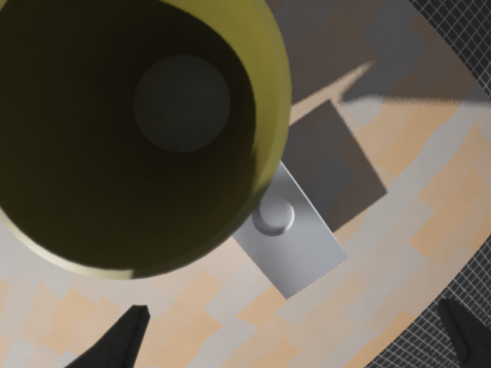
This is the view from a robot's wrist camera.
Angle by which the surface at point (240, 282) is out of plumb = 90°
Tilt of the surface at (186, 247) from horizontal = 89°
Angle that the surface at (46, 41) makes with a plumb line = 2°
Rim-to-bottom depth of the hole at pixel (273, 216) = 5 millimeters
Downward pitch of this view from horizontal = 77°
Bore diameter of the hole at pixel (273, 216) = 22 millimeters
